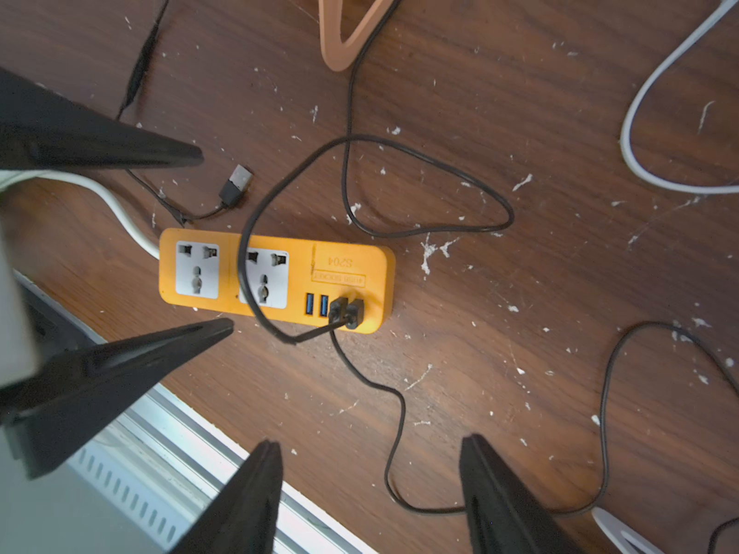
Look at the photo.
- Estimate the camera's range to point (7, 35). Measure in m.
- The camera is 0.260 m from point (7, 35).
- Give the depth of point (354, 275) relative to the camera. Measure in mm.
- Depth: 182 mm.
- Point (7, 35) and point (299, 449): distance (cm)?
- My estimate is 42.0 cm.
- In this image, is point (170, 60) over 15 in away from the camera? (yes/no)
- No
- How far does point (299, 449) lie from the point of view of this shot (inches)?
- Close to 9.2 in.
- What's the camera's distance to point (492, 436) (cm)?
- Maybe 20.2 cm.
